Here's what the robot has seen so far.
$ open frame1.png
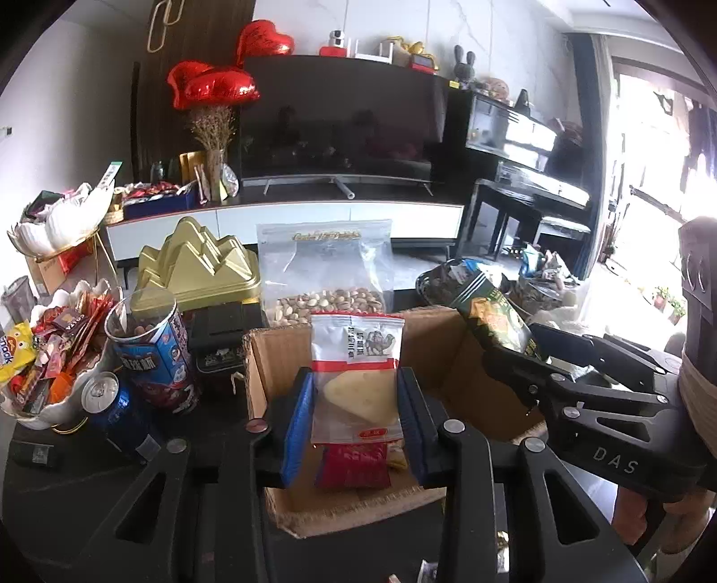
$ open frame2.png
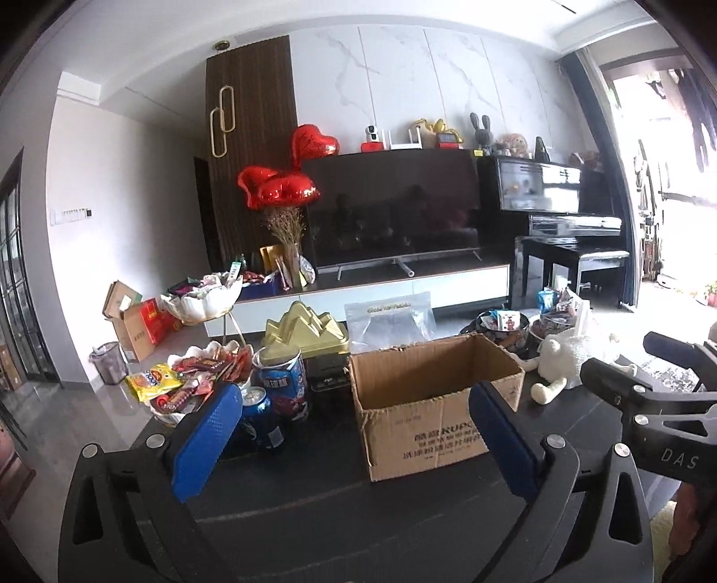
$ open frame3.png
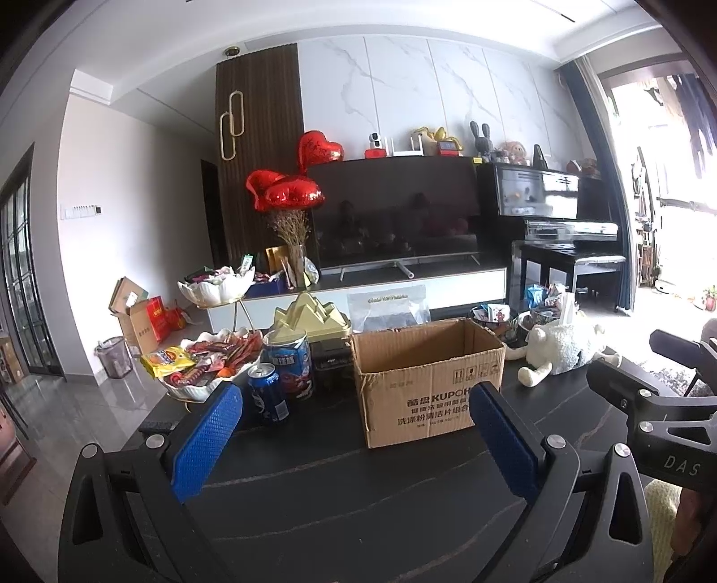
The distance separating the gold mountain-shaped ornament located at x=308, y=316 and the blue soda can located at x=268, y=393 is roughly 23.6 centimeters.
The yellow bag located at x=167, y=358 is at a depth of 51.2 centimeters.
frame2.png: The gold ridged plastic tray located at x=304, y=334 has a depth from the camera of 59.6 centimeters.
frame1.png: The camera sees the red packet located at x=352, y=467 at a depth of 23.6 centimeters.
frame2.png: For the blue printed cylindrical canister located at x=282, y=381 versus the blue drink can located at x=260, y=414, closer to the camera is the blue drink can.
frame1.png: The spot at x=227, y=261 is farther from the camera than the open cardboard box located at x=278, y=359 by 11.3 centimeters.
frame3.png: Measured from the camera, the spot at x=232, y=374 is 48.8 centimeters away.
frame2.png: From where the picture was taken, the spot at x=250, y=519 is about 29.3 centimeters away.
